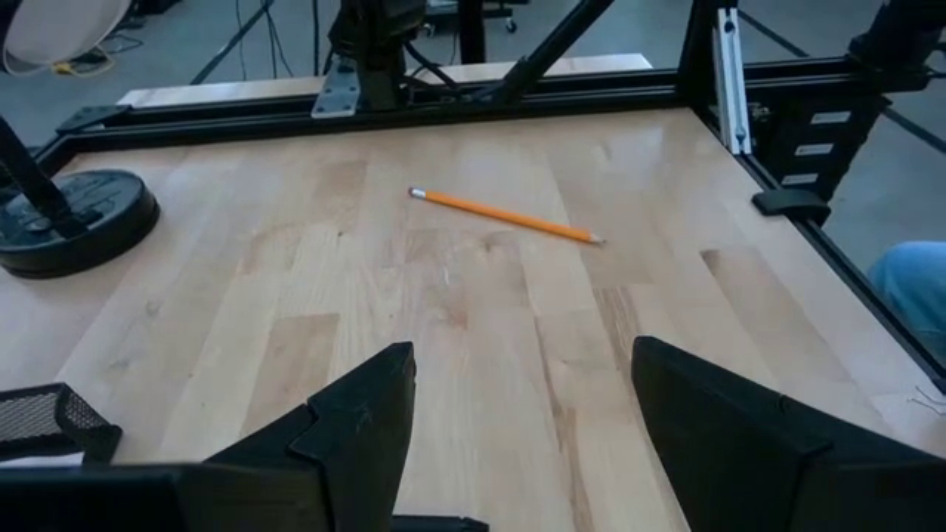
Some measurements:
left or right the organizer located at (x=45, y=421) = left
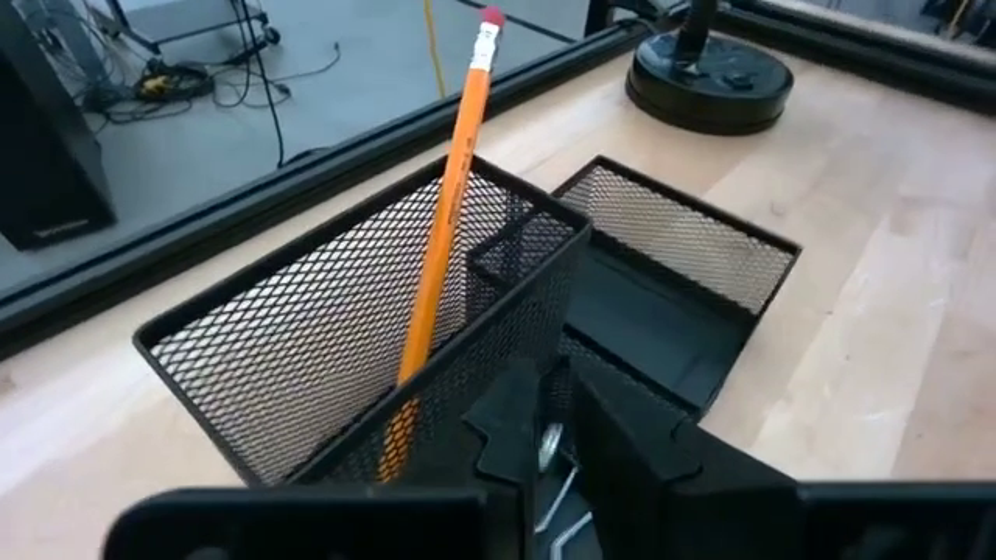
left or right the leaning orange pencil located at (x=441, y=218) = left
